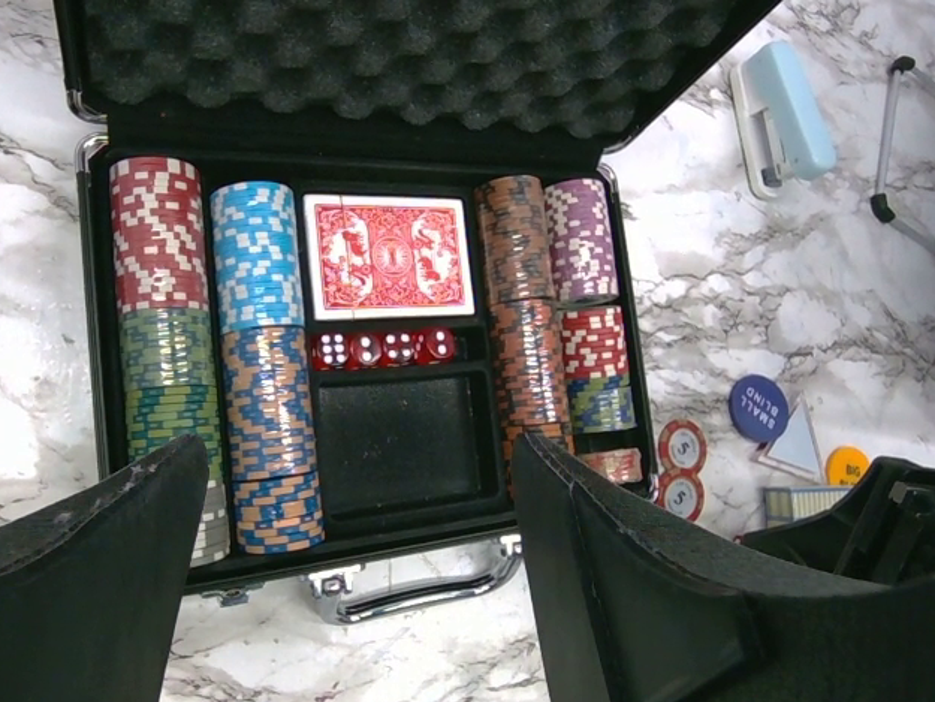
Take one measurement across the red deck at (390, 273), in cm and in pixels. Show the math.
Actual size ≈ 6.4 cm
Opposite edges: (387, 196), (392, 316)
Size in pixels = √((392 - 387)² + (316 - 196)²) = 120 px
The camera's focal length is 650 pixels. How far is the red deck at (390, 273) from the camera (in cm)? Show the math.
Depth = focal length · actual size / size in pixels = 650 · 6.4 / 120 = 34.7 cm
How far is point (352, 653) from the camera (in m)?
0.336
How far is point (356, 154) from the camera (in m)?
0.328
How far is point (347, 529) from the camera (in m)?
0.316
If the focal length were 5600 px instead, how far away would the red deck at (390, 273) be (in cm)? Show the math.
Depth = focal length · actual size / size in pixels = 5600 · 6.4 / 120 = 298.7 cm
